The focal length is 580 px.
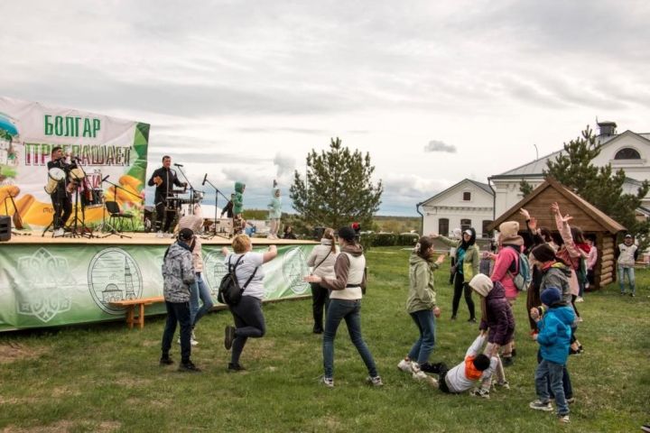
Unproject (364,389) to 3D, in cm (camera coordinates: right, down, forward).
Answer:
(48, 209, 705)

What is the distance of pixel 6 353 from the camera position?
8555mm

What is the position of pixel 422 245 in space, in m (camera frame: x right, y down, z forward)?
(1.24, 0.38, 7.45)

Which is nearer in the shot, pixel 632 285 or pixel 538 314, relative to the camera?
pixel 538 314

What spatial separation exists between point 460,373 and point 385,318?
16.9ft

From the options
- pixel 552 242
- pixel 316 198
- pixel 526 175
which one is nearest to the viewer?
pixel 552 242

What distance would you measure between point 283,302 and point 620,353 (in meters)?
7.36

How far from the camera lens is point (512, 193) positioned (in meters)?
48.3

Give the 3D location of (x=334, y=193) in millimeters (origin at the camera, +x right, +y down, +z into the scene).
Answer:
(423, -1027, 25953)

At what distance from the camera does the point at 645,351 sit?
9.57 m

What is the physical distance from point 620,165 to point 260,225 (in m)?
30.1

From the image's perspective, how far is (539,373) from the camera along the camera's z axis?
632 centimetres

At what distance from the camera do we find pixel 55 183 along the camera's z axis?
13.2m

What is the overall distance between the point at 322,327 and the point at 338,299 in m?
4.05

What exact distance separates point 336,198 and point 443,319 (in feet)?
46.8

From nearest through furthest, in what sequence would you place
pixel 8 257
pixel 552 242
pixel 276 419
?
pixel 276 419 → pixel 8 257 → pixel 552 242

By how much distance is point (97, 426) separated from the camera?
572 centimetres

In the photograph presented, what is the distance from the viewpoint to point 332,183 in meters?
25.9

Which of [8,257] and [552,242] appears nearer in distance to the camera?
[8,257]

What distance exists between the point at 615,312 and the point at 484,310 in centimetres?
915

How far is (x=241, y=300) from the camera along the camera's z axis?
751cm

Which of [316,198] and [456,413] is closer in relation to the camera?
[456,413]

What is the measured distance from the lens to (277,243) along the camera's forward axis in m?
14.6
